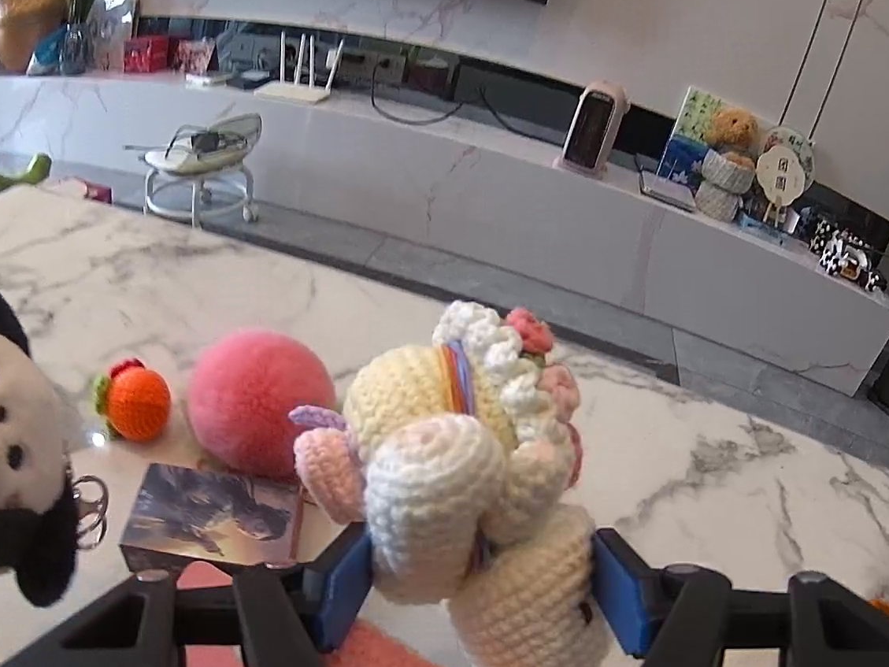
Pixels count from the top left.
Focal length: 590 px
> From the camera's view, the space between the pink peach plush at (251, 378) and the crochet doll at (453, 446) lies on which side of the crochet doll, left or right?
left
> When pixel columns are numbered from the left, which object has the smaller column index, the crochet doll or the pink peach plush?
the pink peach plush
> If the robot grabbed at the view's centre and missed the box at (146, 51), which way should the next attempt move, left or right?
left
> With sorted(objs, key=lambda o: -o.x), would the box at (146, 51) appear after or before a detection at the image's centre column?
after
